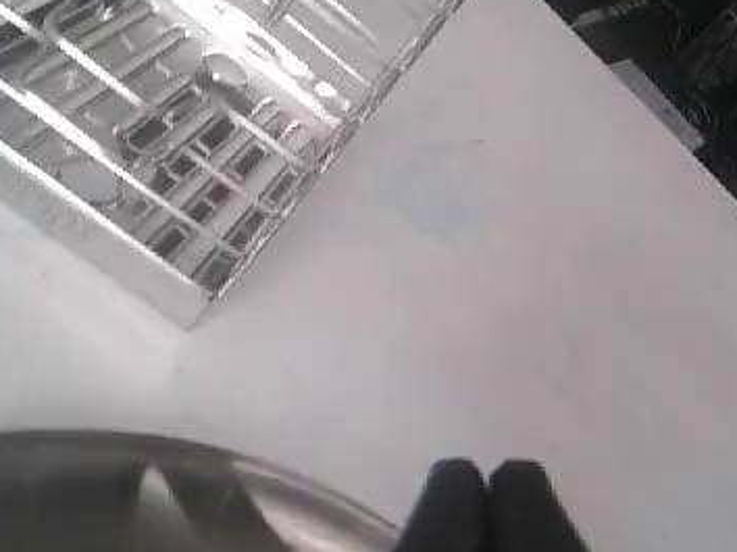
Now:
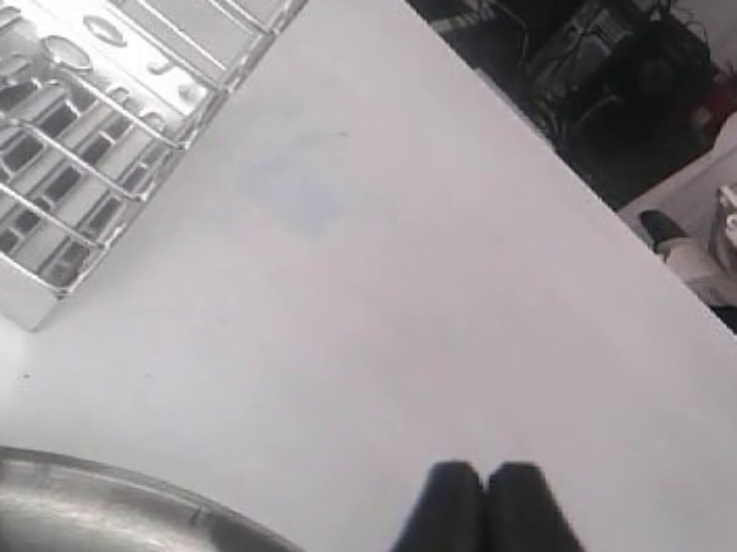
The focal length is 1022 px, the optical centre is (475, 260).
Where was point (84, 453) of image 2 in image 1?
[227, 442]
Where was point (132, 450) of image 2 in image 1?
[269, 442]
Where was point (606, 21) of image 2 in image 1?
out of view
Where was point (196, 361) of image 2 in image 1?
[330, 360]
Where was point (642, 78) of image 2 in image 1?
out of view
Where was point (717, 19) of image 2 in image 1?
out of view
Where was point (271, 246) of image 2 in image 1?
[404, 251]
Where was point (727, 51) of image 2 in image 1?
out of view
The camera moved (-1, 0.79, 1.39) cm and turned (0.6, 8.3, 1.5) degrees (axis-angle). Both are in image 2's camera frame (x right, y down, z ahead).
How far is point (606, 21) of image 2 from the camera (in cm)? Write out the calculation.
Match in image 1: out of view, so can't triangulate
Depth ≈ 361.9 cm
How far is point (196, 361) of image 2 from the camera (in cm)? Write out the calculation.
Match in image 1: (330, 360)
Lens distortion: small
With the camera's turn undone = (330, 360) rotated by (-0.6, -8.3, -1.5) degrees = (177, 380)
Shift in x = 177 − 196 = -19 px
Pixels from centre = 177 − 475 = -298 px
Depth = (focal length × move right − pixels from centre × move ahead) ÷ shift = (1022 × (-1) − (-298) × 1.39) ÷ (-19) = (-1022 − (-414.22)) ÷ (-19) = -607.78 ÷ (-19) = 32.0 cm
